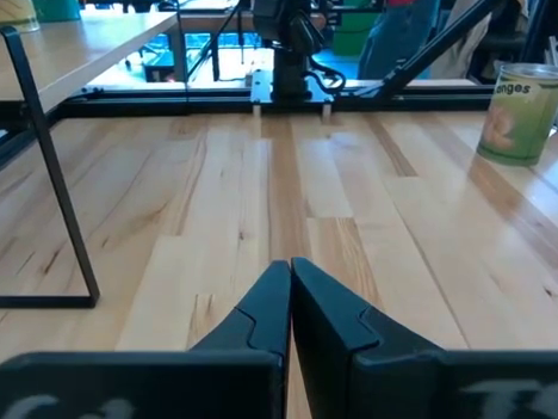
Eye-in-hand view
**In gripper terms, how much left/right and up/down until the tool tip points at the can located at 532,84?
A: 28 centimetres left and 4 centimetres up B: 28 centimetres right and 4 centimetres up C: 28 centimetres left and 4 centimetres down D: 28 centimetres right and 4 centimetres down**
B

**After a 21 centimetres push forward along its pointing axis, is the end effector still shy of the can located at 532,84?
A: Yes B: No**
A

